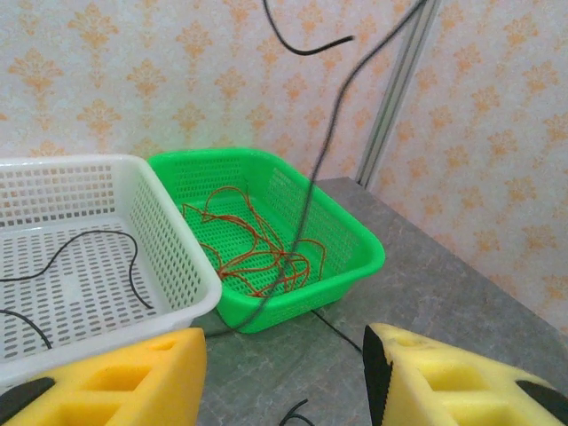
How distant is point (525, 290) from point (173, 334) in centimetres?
77.7

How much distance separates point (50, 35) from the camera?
0.445 metres

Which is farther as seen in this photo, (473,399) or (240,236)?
(240,236)

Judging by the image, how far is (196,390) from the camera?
8.6 cm

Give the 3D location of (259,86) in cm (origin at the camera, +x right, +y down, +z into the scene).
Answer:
(-3.7, -23.6, 64.7)

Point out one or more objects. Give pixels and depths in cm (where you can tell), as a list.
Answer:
- red cables (258, 257)
- green basket (342, 226): 55.2 cm

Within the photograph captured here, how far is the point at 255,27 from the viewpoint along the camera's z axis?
58.2cm

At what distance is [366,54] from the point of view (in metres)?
0.738

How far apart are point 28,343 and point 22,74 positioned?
33.8cm

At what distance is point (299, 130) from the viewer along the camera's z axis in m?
0.757

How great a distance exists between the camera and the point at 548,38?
0.584m

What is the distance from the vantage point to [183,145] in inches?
24.80

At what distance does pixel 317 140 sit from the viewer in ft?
2.631

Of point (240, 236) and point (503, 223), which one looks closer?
point (240, 236)

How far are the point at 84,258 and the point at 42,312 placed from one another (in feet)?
0.323

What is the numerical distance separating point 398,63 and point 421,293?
51.8 cm

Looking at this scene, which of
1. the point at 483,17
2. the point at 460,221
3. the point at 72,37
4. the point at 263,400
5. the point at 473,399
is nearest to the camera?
the point at 473,399

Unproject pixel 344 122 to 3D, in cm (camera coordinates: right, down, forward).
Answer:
(15.2, -21.3, 81.5)
